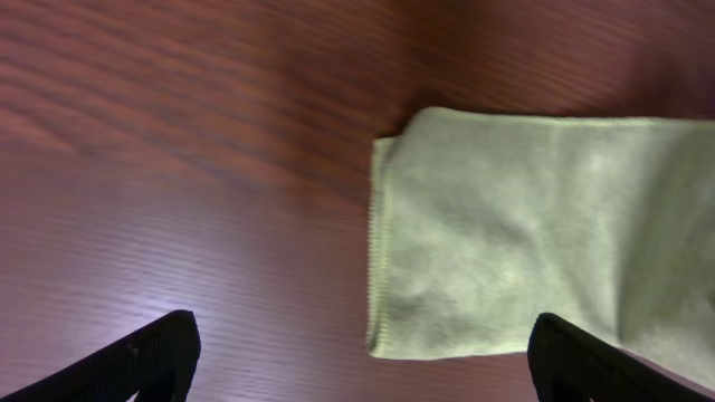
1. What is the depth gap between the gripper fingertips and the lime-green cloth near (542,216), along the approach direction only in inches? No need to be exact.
Estimated 6 in.
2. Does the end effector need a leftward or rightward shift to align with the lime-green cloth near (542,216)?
I'd say right.
